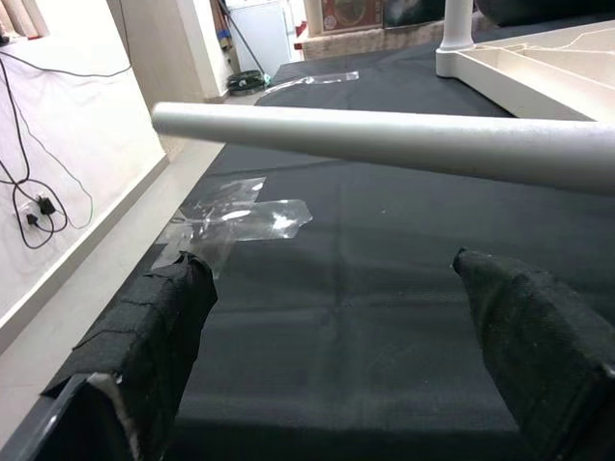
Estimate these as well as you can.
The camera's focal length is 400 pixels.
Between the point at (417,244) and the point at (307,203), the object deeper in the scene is the point at (307,203).
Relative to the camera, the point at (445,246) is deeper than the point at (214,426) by 7.6cm.
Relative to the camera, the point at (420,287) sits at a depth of 23.2cm.
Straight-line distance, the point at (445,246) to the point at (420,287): 4.4cm.
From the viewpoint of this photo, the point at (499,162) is 19.2cm away.
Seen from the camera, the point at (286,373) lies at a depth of 19.6cm.
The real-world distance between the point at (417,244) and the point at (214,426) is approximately 16.6cm.
